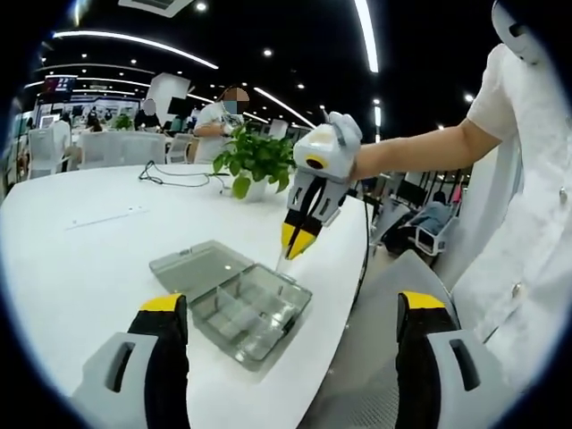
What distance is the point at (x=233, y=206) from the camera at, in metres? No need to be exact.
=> Estimated at 0.67 m.
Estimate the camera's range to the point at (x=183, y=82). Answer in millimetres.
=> The depth is 3946 mm.
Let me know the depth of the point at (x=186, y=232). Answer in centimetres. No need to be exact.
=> About 42 cm from the camera.
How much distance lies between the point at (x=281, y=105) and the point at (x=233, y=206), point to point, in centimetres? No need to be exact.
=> 558 cm or so.
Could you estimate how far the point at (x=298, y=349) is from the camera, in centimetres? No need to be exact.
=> The camera is 22 cm from the point at (x=298, y=349).
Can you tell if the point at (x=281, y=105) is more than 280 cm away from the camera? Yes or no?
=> yes
